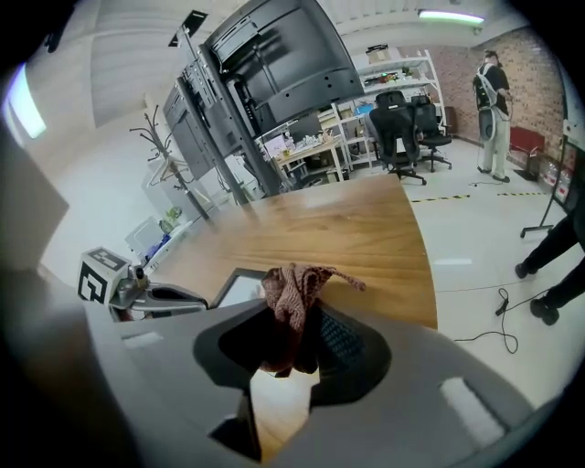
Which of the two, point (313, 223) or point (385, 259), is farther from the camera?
point (313, 223)

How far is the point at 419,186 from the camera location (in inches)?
53.51

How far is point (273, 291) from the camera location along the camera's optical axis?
0.092 meters

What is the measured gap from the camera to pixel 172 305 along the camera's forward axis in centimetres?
13.2

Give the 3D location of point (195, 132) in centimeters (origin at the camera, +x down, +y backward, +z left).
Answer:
(-62.8, -63.4, 61.2)

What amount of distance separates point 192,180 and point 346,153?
108.55 inches

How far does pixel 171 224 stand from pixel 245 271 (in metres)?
1.423

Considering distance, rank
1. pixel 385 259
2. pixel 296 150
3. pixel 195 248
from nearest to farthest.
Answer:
1. pixel 385 259
2. pixel 195 248
3. pixel 296 150

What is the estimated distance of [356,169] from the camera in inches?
101.94

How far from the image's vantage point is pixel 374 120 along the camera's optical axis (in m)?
1.132

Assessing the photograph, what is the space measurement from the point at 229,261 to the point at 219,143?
67.9 cm

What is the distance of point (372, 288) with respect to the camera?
134 millimetres

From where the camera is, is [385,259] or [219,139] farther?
[219,139]

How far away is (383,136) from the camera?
3.988 feet

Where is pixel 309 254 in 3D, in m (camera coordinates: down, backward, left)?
(0.034, -0.218, -0.025)

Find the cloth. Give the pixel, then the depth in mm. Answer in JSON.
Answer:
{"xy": [293, 291], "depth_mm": 87}

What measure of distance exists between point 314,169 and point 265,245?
3.291m

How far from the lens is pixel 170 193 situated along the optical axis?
1.142 m
